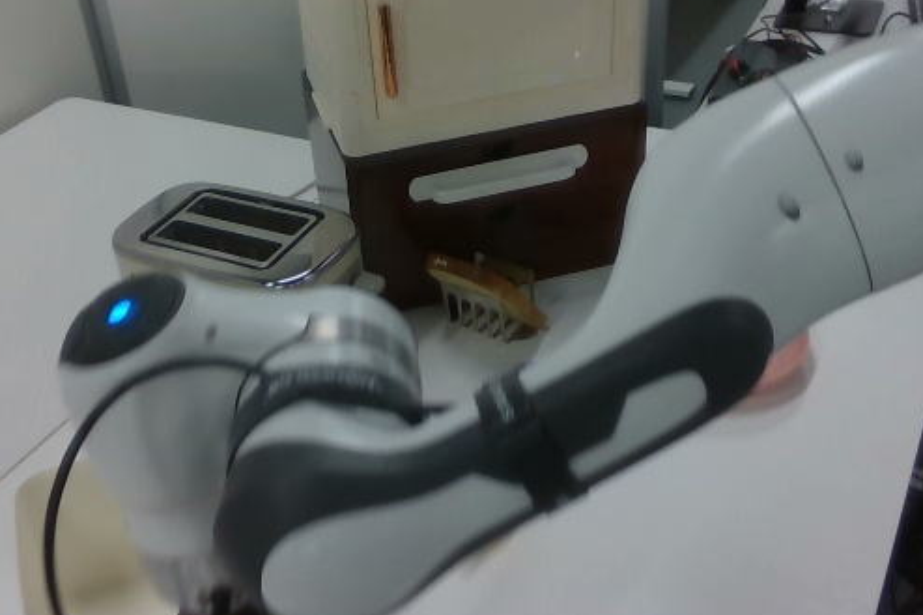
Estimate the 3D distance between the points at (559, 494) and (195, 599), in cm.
23.0
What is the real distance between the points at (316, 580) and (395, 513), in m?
0.044
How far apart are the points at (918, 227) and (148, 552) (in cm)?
40.7
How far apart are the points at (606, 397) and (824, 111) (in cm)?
15.5
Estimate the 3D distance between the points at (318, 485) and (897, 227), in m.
0.267
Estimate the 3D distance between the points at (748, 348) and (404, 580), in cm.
17.6
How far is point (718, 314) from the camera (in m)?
0.471
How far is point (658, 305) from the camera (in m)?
0.476
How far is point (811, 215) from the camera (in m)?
0.483
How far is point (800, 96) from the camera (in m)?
0.498
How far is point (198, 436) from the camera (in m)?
0.557
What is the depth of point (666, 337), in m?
0.468
